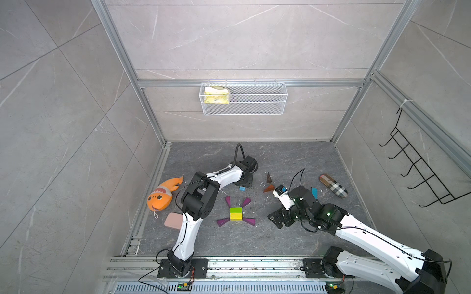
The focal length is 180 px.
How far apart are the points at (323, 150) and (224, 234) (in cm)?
82.9
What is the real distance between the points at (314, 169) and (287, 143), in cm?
24.7
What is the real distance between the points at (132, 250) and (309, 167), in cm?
102.2
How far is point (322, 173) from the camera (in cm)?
105.8
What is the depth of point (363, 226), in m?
0.495
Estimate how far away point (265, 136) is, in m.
1.245
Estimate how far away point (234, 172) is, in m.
0.696
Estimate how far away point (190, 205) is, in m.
0.570
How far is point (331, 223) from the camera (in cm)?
52.0
